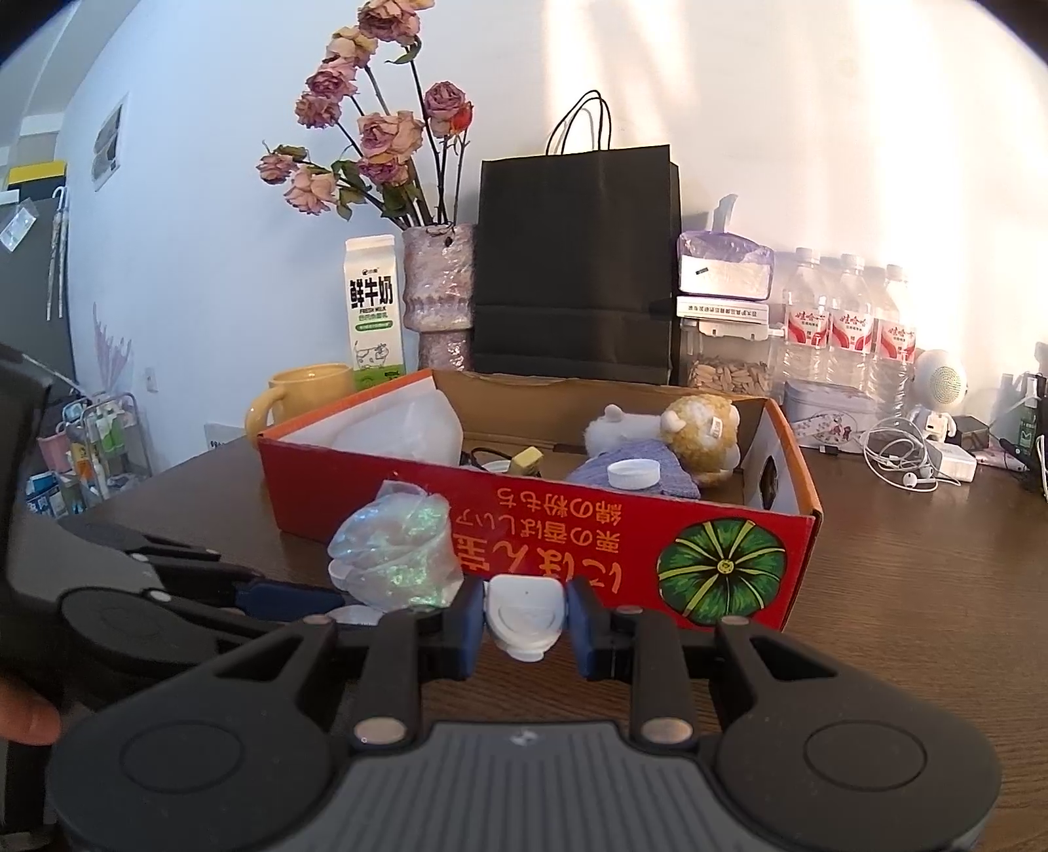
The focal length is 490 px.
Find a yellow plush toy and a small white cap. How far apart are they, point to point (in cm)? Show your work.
Yellow plush toy: pixel (700, 427), depth ≈ 30.1 cm
Small white cap: pixel (635, 474), depth ≈ 26.2 cm
Difference in the image plane ≈ 6.1 cm
Depth difference = 30.1 - 26.2 = 3.9 cm
Total distance = sqrt(difference in the image plane^2 + depth difference^2) = sqrt(6.1^2 + 3.9^2) = 7.2 cm
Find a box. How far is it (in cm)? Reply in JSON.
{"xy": [646, 551], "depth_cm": 21.2}
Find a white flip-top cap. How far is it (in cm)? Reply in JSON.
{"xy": [522, 607], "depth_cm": 12.7}
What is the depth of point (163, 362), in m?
1.18
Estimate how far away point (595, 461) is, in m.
0.33
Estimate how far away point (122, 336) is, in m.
1.28
